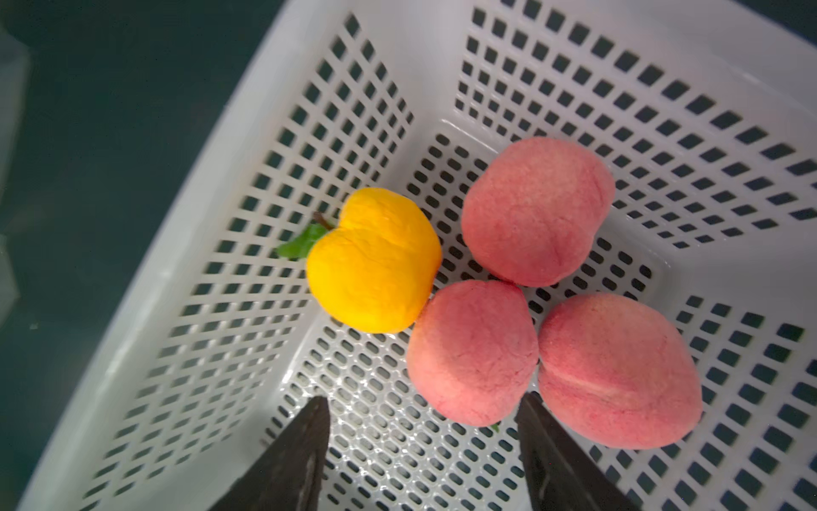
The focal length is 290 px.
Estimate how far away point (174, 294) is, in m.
0.118
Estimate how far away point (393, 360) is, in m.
0.210
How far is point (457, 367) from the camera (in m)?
0.131
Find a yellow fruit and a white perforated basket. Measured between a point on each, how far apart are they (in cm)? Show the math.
Yellow fruit: at (373, 260), depth ≈ 13.5 cm
White perforated basket: at (186, 284), depth ≈ 12.0 cm
Offset across the image ≈ 7.7 cm
Depth offset = 13.5 − 12.0 = 1.5 cm
Distance = √(offset across the image² + depth offset²) = √(7.7² + 1.5²) = 7.8 cm
